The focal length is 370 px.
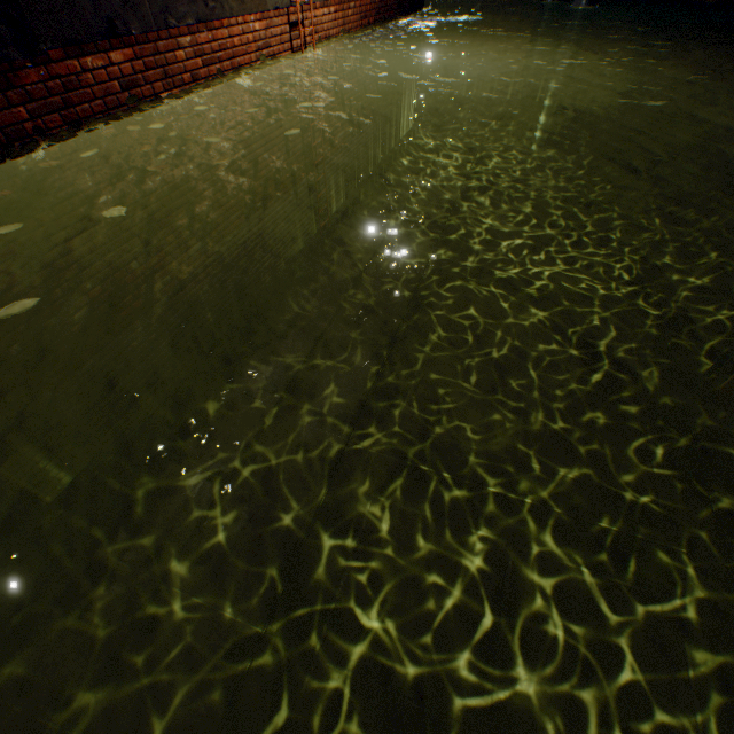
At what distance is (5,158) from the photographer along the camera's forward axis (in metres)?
2.74

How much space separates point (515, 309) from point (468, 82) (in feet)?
44.7

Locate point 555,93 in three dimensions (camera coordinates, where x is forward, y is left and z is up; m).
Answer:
(12.83, -6.59, 9.56)

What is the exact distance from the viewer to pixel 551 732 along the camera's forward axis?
3646 mm

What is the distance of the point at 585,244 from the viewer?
32.3 feet

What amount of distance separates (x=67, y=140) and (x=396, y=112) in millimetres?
10635

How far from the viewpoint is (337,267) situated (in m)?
7.97

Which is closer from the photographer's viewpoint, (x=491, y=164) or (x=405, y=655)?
(x=405, y=655)

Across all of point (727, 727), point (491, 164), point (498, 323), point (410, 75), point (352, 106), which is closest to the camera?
point (727, 727)

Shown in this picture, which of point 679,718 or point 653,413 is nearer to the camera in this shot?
point 679,718

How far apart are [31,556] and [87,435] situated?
1.27 metres

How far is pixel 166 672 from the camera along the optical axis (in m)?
3.69

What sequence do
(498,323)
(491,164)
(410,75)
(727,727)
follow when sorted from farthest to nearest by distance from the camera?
(491,164) → (410,75) → (498,323) → (727,727)

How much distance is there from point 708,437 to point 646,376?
135 cm

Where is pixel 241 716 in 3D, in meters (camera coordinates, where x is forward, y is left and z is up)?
(3.60, 1.23, -3.43)

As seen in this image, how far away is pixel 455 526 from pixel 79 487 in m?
4.57

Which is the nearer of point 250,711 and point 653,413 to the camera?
point 250,711

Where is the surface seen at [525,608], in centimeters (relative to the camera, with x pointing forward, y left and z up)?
(433, -187, -285)

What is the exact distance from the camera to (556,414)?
6191 mm

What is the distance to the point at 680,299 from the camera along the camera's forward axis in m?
7.77

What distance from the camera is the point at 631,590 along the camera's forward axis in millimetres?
4379

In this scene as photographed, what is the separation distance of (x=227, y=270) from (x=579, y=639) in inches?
260

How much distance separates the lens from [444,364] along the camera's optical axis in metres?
6.93
